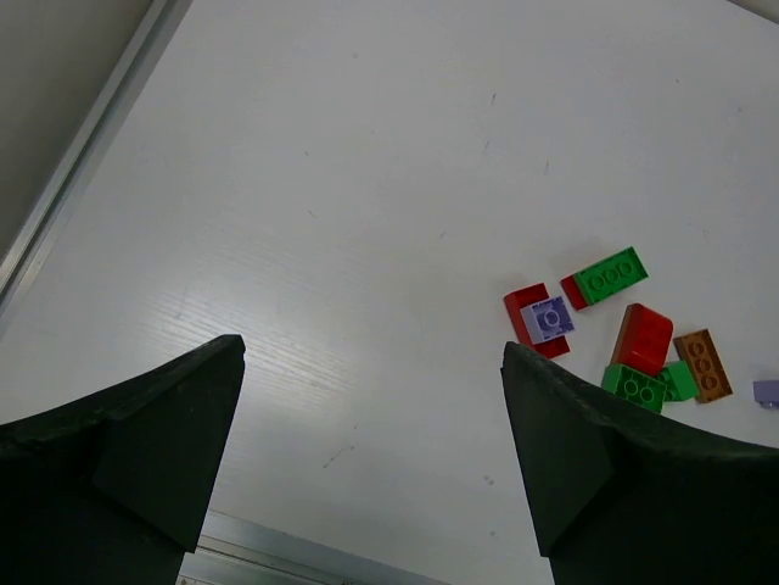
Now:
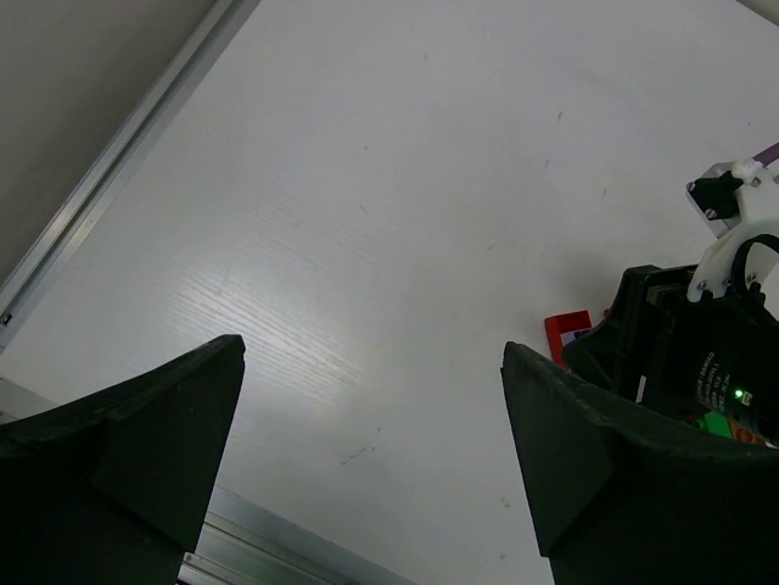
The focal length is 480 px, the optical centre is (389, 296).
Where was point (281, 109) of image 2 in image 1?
[217, 126]
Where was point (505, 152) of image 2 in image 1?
[445, 140]
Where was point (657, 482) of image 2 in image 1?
on the gripper
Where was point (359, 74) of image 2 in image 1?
[291, 82]
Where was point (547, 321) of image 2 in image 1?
[506, 298]
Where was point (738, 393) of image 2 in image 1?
moved
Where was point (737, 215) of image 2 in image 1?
moved
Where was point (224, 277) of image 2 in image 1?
[181, 299]
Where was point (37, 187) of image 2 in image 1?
out of view
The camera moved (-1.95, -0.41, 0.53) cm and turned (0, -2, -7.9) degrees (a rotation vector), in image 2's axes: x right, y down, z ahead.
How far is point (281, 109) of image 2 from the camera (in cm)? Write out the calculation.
Match in image 1: (217, 126)
Lens distortion: small
Without the rotation = (217, 126) rotated by (0, 2, 7.9) degrees = (260, 107)
Parallax in x = 260 - 281 = -21 px
Pixels from centre = 260 - 389 = -129 px
Depth = (focal length · move right - pixels from centre · move ahead) / parallax = (480 · (-1.95) - (-129) · 0.53) / (-21) = (-936 - (-68.37)) / (-21) = -867.63 / (-21) = 41.3 cm
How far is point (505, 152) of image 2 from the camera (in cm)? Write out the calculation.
Match in image 1: (445, 140)
Lens distortion: small
Without the rotation = (445, 140) rotated by (0, 2, 7.9) degrees = (483, 150)
Parallax in x = 483 - 505 = -22 px
Pixels from centre = 483 - 389 = 94 px
Depth = (focal length · move right - pixels from centre · move ahead) / parallax = (480 · (-1.95) - 94 · 0.53) / (-22) = (-936 - 49.82) / (-22) = -985.82 / (-22) = 44.8 cm
